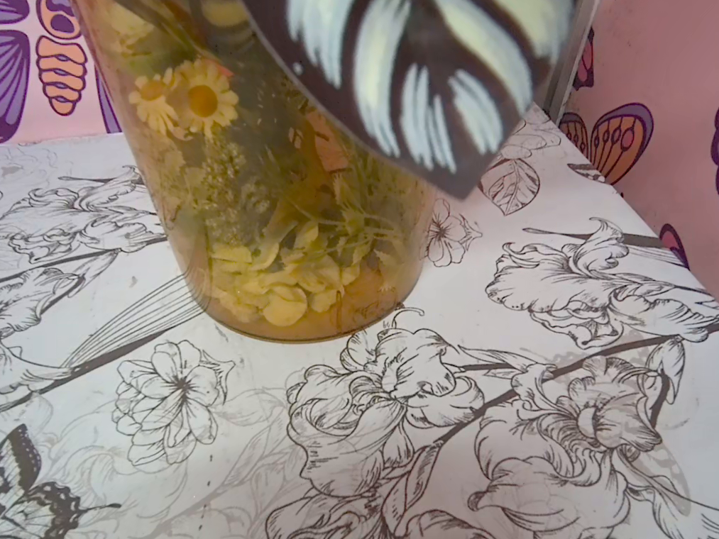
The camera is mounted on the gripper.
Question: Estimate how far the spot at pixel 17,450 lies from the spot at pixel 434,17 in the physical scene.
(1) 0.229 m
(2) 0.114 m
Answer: 1

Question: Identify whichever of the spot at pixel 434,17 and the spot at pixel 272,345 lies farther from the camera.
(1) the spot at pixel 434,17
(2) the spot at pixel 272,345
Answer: 2

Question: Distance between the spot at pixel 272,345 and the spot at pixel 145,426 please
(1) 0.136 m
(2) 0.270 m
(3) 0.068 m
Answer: 3

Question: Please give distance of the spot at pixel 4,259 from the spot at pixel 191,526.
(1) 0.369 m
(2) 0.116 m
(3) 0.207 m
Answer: 3

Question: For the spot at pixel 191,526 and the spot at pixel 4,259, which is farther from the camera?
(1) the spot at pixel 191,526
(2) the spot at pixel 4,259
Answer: 2

